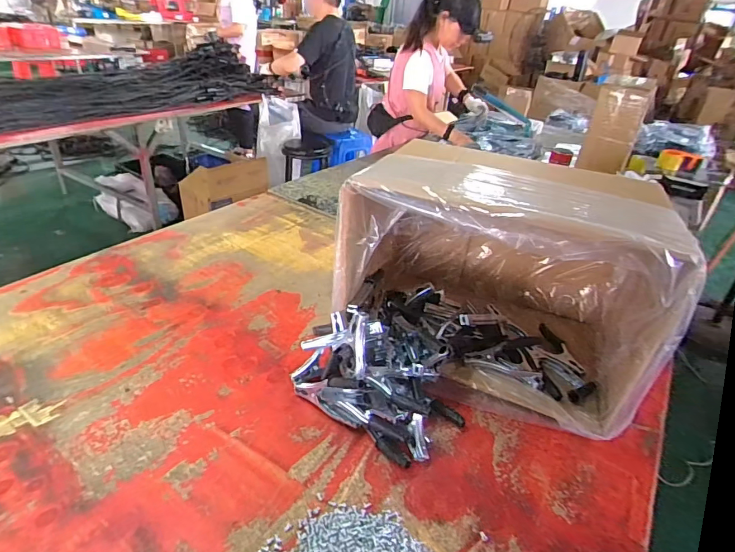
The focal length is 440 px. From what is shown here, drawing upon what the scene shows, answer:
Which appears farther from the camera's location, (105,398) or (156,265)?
(156,265)

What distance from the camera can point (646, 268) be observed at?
0.57 metres

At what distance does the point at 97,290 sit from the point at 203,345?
1.104 ft

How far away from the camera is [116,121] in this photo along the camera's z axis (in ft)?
7.37

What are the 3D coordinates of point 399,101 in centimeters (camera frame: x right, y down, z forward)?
(15.5, -85.8, 215.8)

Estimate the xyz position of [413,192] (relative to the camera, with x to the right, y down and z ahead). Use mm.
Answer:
(66, -120, 634)

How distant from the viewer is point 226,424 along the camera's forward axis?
693 mm

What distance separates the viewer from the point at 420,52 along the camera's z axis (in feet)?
6.43

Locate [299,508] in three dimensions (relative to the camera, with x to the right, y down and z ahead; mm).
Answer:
(-91, 310, 585)

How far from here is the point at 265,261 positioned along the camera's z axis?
113.2 cm

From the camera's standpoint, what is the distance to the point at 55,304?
937 mm

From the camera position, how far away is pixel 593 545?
0.56m

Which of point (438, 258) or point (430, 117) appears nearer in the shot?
point (438, 258)

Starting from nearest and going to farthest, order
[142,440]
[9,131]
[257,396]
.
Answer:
[142,440], [257,396], [9,131]

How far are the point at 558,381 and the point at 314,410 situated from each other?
42.1 cm

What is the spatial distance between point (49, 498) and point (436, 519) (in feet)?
1.68

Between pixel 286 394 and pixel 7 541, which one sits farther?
pixel 286 394

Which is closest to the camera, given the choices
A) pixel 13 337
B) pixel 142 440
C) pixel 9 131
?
pixel 142 440

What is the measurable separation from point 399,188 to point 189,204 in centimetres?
236.1

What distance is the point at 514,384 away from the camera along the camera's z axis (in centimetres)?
75.4

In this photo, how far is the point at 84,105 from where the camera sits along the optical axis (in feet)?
7.50

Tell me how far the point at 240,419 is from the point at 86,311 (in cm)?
45.6

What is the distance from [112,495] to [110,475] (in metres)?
0.03
